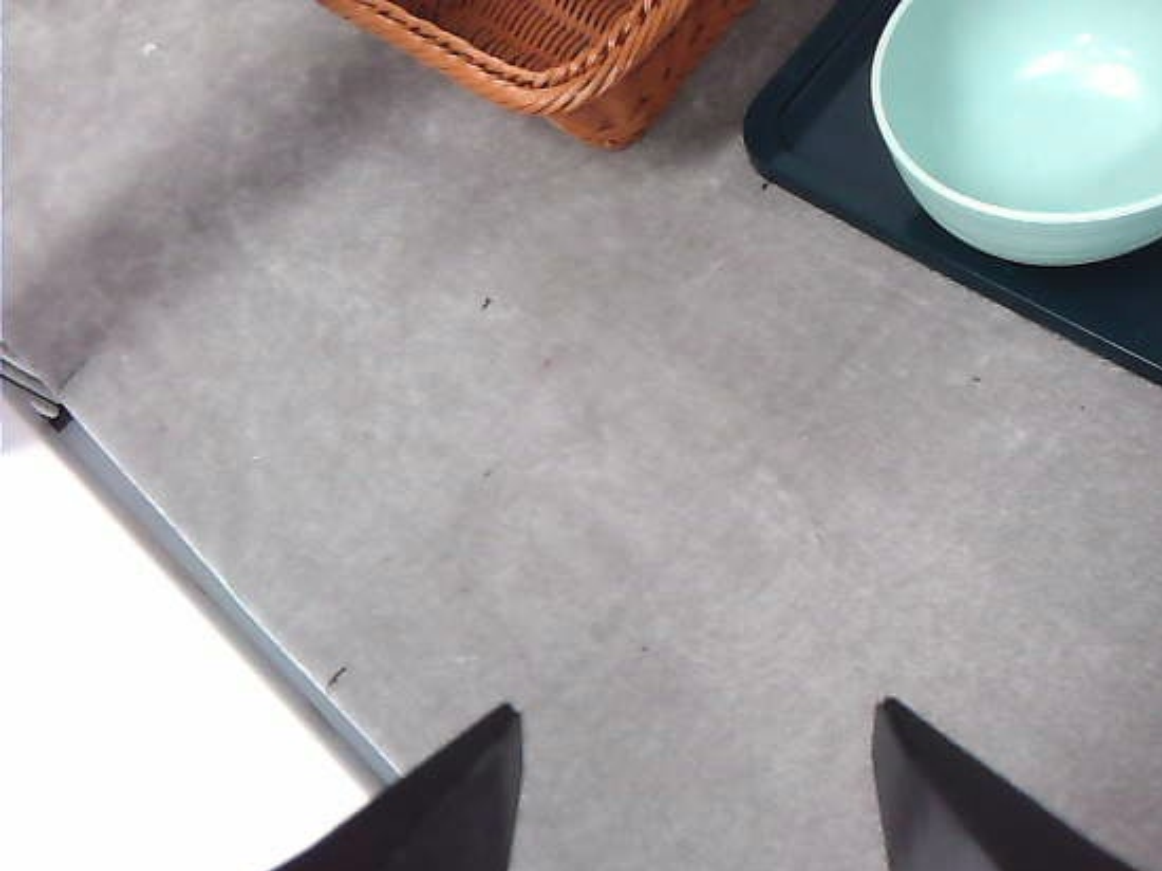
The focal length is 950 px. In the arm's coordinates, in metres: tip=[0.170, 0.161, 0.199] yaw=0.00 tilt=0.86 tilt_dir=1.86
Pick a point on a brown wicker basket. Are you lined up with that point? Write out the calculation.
Brown wicker basket: at (594, 64)
Where the gripper would land, going straight down: (884, 859)
Offset right in the picture ≈ -0.071 m
Offset up in the picture ≈ 0.257 m
Picture right, in the arm's axes = (cos(yaw), sin(yaw)) = (cos(0.00), sin(0.00)) = (1.000, 0.000)
Picture up, in the arm's axes = (-sin(yaw), cos(yaw)) = (0.000, 1.000)
Move = offset right × picture right + offset up × picture up = -0.071 × (1.000, 0.000) + 0.257 × (0.000, 1.000) = (-0.071, 0.257) m
New position = tip + move = (0.170, 0.161) + (-0.071, 0.257) = (0.099, 0.418) m
Length of the move = √((-0.071)² + 0.257²) = 0.267 m
Lined up (within 0.02 m)? 0.267 ≥ 0.02, so no
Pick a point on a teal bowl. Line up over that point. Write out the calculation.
Teal bowl: at (1059, 132)
Where the gripper would land, going straight down: (884, 859)
Offset right in the picture ≈ 0.082 m
Offset up in the picture ≈ 0.242 m
Picture right, in the arm's axes = (cos(yaw), sin(yaw)) = (cos(0.00), sin(0.00)) = (1.000, 0.000)
Picture up, in the arm's axes = (-sin(yaw), cos(yaw)) = (0.000, 1.000)
Move = offset right × picture right + offset up × picture up = 0.082 × (1.000, 0.000) + 0.242 × (0.000, 1.000) = (0.082, 0.242) m
New position = tip + move = (0.170, 0.161) + (0.082, 0.242) = (0.252, 0.403) m
Length of the move = √(0.082² + 0.242²) = 0.256 m
Lined up already (within 0.02 m)? 0.256 ≥ 0.02, so no
